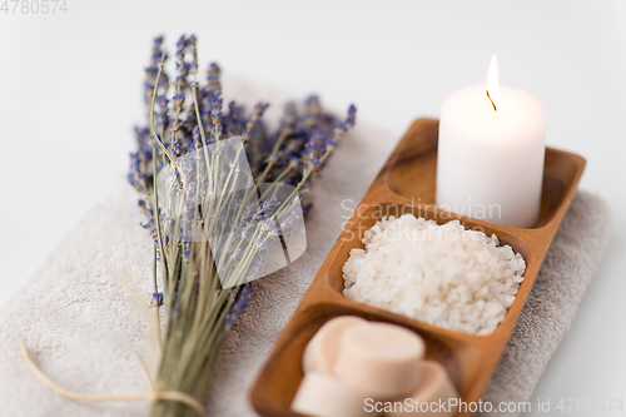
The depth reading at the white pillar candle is 51.0 centimeters.
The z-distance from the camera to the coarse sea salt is 46.7 centimeters.
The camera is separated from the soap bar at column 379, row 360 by 41.7 centimeters.
